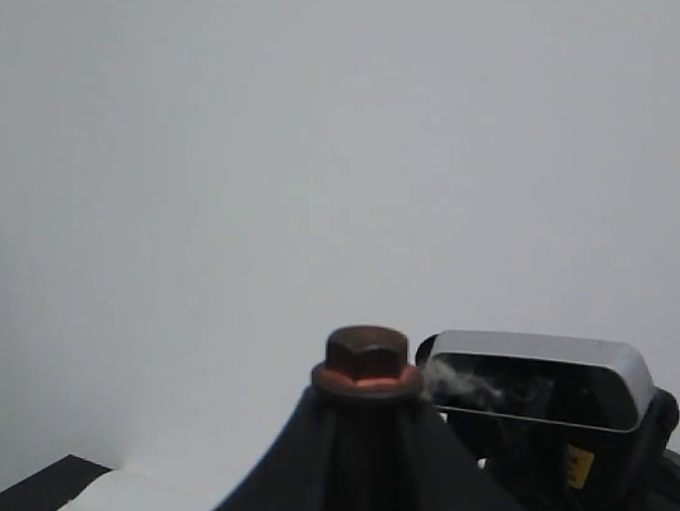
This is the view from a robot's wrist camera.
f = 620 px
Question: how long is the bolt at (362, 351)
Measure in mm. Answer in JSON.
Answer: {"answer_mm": 14}

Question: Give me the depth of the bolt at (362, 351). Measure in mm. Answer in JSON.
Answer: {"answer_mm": 101}

